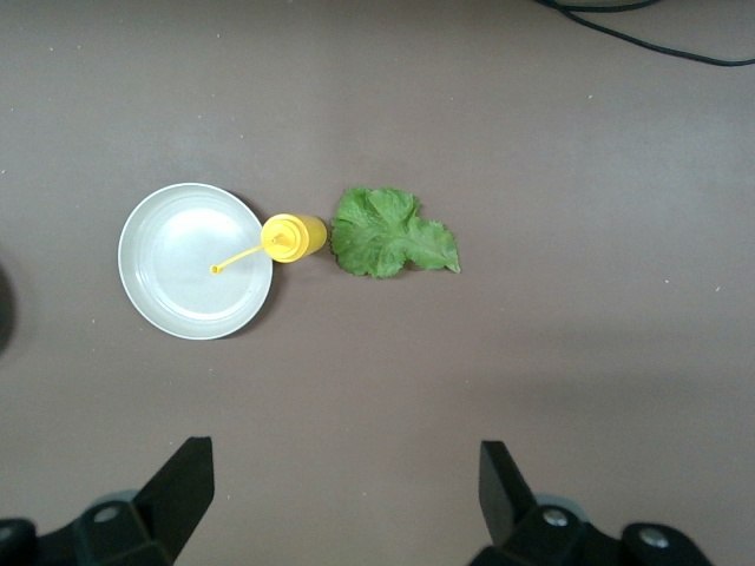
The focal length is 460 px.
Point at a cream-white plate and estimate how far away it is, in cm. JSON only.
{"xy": [186, 226], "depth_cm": 58.5}
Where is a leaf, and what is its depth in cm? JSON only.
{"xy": [381, 235], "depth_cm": 57.1}
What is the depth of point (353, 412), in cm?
61.5
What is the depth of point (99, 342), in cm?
61.7
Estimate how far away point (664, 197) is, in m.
0.560
